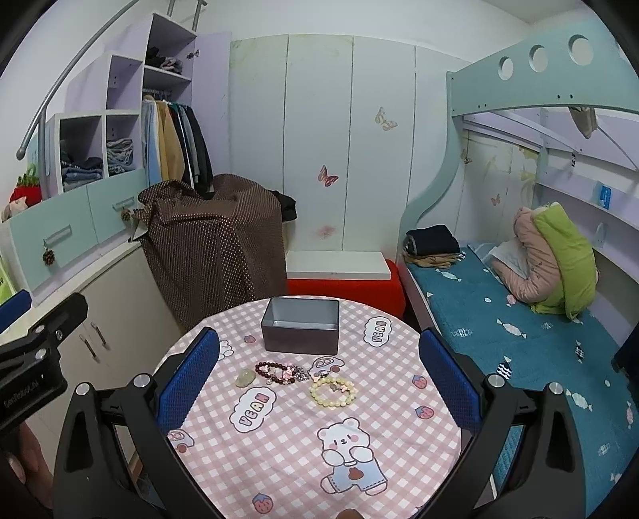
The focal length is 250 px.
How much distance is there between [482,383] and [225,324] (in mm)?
547

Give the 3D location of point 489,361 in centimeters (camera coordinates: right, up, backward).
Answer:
(62.9, -37.8, -69.6)

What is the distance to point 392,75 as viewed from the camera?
1.142 m

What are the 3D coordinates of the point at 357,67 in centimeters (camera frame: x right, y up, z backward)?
(22.8, 115.8, -113.8)

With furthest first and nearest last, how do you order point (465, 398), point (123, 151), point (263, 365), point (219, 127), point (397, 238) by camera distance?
point (397, 238)
point (219, 127)
point (123, 151)
point (263, 365)
point (465, 398)

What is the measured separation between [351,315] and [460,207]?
4.460 feet

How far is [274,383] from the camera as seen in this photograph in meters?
0.387

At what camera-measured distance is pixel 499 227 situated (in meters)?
1.487

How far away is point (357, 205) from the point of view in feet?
5.018

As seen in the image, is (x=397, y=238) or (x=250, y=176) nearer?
(x=250, y=176)

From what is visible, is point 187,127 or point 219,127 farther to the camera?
point 219,127

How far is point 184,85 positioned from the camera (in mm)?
1102

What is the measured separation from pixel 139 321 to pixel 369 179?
145.7 centimetres

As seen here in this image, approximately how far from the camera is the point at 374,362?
16.99 inches

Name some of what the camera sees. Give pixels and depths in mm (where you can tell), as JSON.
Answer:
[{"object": "brown dotted cloth", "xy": [215, 242], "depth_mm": 833}, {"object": "pale green stone", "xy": [246, 378], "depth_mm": 387}, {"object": "pink checked cloth", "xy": [303, 435], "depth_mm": 296}, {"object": "white board", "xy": [338, 265], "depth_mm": 1467}, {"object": "dark red bead bracelet", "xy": [276, 371]}, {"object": "open grey metal box", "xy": [300, 327]}]

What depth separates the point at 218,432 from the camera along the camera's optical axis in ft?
0.937

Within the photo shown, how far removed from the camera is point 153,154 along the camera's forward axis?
2.891ft

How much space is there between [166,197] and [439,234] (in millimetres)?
1500
